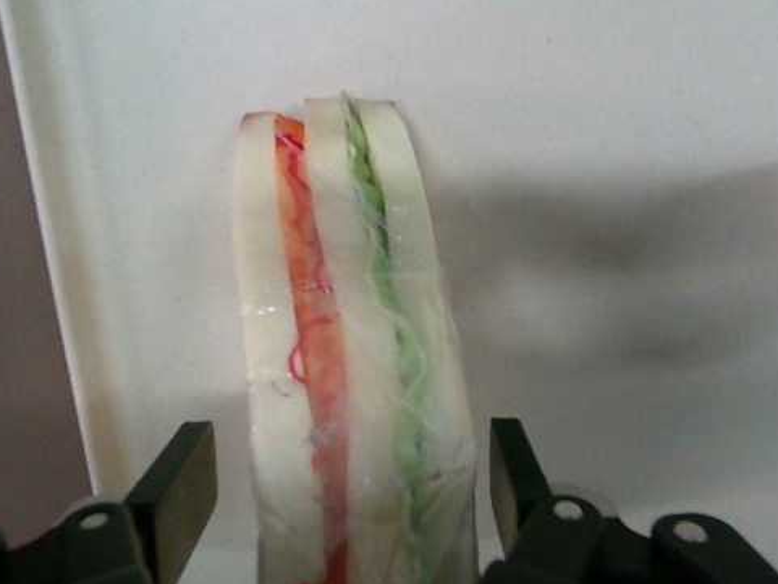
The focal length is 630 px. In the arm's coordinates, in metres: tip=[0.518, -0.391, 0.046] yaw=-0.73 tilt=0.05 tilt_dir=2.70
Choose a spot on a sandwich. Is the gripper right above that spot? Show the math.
Sandwich: pixel (350, 348)
Spot straight below the gripper: (346, 412)
Offset right in the image ≈ 0.004 m
Offset up in the image ≈ 0.029 m
Image right, in the arm's axes = (cos(yaw), sin(yaw)) = (cos(-0.73), sin(-0.73)) = (0.745, -0.667)
Image up, in the arm's axes = (-sin(yaw), cos(yaw)) = (0.667, 0.745)
Move = offset right * image right + offset up * image up = 0.004 * (0.745, -0.667) + 0.029 * (0.667, 0.745) = (0.022, 0.019) m
Target = tip + move = (0.518, -0.391) + (0.022, 0.019) = (0.540, -0.372) m
Distance to move = sqrt(0.022^2 + 0.019^2) = 0.029 m
Lined up (within 0.02 m)? 0.029 >= 0.02, so no
